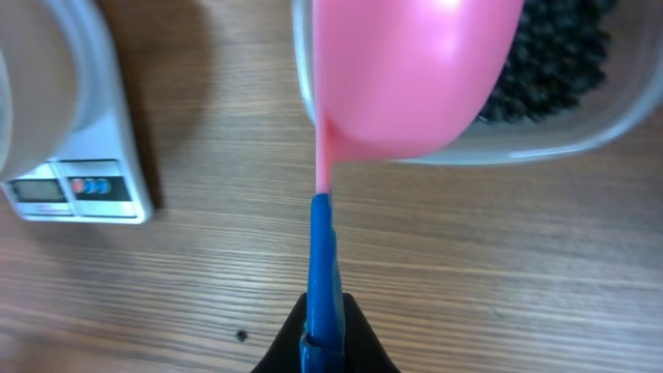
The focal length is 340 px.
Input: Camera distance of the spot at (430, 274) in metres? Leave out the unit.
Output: 0.264
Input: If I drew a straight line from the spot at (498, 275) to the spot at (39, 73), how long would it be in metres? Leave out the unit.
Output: 0.344
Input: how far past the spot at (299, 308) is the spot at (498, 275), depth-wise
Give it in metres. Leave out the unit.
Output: 0.171
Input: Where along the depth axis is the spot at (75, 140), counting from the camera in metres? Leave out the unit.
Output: 0.278
